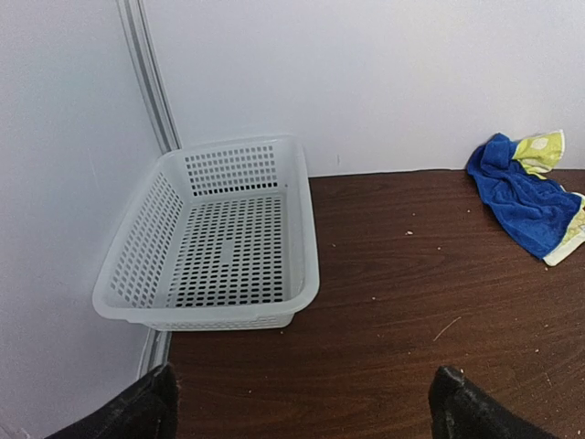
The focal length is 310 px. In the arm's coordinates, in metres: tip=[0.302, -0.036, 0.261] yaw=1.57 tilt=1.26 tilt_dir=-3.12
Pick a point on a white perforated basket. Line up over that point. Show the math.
White perforated basket: at (212, 251)
Spot straight below the gripper: below the image
Error right in the image ~ -0.162 m
Error up in the image ~ 0.290 m
Image right, in the arm's axes = (cos(yaw), sin(yaw)) = (cos(1.57), sin(1.57)) = (0.001, 1.000)
Image up, in the arm's axes = (-sin(yaw), cos(yaw)) = (-1.000, 0.001)
Move = error right * image right + error up * image up = -0.162 * (0.001, 1.000) + 0.290 * (-1.000, 0.001) = (-0.290, -0.162) m
New position = tip + move = (0.302, -0.036) + (-0.290, -0.162) = (0.012, -0.198) m
Distance to move = sqrt((-0.290)**2 + (-0.162)**2) = 0.332 m
Lined up already (within 0.02 m)? 0.332 >= 0.02, so no
